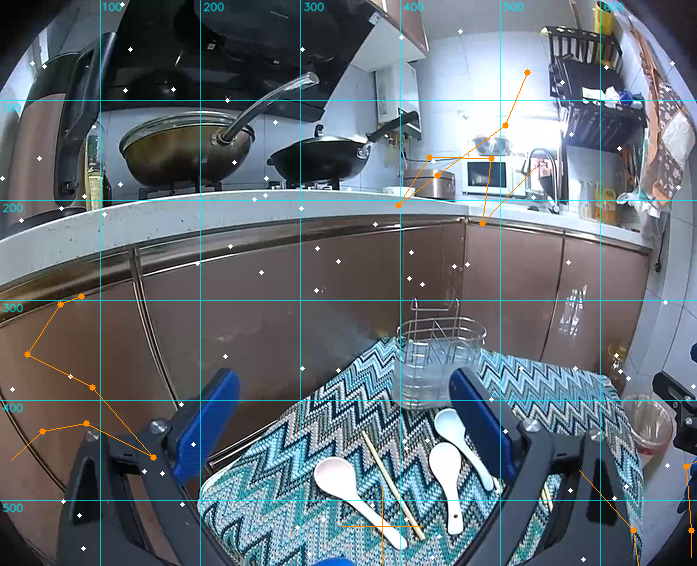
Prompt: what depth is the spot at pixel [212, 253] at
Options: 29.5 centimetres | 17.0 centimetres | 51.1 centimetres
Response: 29.5 centimetres

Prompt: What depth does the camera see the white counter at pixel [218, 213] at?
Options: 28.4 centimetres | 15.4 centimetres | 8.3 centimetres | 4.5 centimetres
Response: 28.4 centimetres

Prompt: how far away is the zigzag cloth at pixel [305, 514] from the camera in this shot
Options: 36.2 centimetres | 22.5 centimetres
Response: 22.5 centimetres

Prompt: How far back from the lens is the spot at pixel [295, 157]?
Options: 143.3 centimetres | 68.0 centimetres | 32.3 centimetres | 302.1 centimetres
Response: 68.0 centimetres

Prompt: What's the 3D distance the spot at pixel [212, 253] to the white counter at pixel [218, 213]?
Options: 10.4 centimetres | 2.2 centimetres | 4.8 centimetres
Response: 4.8 centimetres

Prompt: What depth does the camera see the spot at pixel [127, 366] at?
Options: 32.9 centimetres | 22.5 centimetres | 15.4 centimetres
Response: 22.5 centimetres

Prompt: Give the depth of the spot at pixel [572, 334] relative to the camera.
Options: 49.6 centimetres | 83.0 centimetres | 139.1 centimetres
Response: 83.0 centimetres

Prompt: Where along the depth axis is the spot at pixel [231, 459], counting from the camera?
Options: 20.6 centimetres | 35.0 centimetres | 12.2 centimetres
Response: 35.0 centimetres

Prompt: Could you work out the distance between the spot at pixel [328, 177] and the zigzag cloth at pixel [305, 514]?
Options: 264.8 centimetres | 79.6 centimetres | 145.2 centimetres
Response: 79.6 centimetres

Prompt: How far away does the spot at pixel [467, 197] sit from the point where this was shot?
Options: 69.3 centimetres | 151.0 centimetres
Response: 151.0 centimetres

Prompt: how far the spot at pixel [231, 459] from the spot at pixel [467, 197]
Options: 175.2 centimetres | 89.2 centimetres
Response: 175.2 centimetres

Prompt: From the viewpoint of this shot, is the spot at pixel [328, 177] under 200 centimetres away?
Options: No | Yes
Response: Yes

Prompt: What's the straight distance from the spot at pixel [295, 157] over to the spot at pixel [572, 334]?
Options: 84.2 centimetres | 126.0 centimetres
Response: 126.0 centimetres

